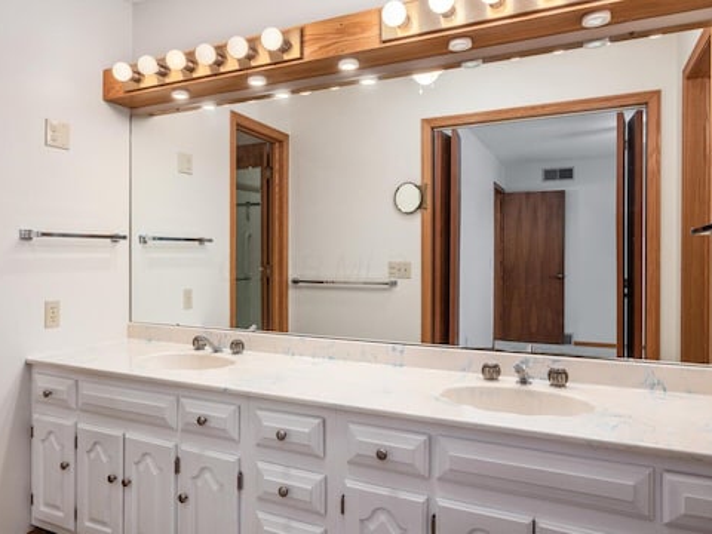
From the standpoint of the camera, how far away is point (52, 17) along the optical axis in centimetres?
215

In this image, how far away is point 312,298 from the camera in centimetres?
223

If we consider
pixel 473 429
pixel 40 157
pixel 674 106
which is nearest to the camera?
pixel 473 429

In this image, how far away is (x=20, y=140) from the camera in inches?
79.3

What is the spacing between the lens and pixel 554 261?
188cm

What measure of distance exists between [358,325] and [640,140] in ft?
3.73

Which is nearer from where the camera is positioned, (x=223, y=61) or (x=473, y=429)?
(x=473, y=429)

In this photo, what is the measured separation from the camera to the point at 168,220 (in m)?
2.55

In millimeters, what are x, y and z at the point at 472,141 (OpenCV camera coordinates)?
(414, -450, 1991)

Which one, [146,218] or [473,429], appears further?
[146,218]

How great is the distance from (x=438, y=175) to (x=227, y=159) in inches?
38.5

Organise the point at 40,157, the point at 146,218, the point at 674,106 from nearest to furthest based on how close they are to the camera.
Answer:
the point at 674,106
the point at 40,157
the point at 146,218

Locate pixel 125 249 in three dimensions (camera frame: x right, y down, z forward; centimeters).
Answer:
(-111, -8, 253)

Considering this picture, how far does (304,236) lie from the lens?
2.26 metres

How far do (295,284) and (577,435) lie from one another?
129 cm

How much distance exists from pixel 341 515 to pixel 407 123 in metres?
1.38

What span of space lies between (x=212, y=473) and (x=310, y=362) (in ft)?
1.82

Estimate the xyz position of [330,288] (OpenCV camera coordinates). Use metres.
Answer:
(-0.11, 0.09, 2.20)

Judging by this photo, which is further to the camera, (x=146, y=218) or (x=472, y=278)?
(x=146, y=218)

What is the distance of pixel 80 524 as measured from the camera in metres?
1.93

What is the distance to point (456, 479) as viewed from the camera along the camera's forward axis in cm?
139

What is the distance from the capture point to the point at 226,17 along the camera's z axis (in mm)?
2293

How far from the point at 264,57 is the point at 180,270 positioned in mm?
1079
